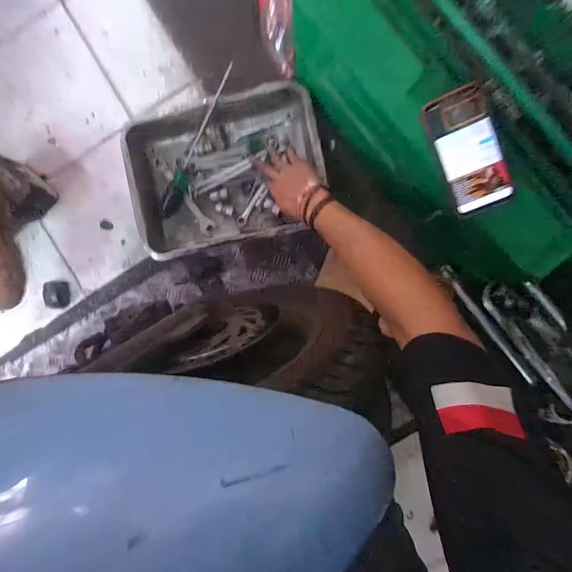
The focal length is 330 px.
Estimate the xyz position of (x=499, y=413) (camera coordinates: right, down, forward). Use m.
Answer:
(0.176, 0.105, 0.269)

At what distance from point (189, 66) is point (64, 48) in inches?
10.46

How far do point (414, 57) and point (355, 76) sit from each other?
101 mm

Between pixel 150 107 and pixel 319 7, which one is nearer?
pixel 319 7

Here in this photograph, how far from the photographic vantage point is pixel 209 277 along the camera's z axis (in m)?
0.722

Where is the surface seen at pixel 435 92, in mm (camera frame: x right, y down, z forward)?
(217, -281, 474)

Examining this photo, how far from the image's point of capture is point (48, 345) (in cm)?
73.5

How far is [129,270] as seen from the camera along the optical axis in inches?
28.26

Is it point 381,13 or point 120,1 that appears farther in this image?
point 120,1

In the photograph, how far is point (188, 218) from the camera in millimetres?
707

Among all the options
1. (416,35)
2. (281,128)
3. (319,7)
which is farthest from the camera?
(281,128)

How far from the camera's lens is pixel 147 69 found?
2.296 feet

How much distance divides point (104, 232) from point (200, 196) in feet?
0.761

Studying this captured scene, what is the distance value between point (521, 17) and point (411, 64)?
304 mm

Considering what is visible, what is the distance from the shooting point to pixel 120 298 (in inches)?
28.67

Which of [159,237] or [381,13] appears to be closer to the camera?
[381,13]

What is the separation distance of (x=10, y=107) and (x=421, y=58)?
841mm

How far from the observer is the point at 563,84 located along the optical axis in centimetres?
56.0

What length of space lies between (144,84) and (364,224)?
0.605 metres

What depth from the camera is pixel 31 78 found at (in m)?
0.704

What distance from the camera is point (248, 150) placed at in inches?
27.26

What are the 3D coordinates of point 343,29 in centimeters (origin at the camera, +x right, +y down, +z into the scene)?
(9.0, -39.9, 50.8)

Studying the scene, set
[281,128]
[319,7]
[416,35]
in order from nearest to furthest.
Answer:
[416,35] → [319,7] → [281,128]
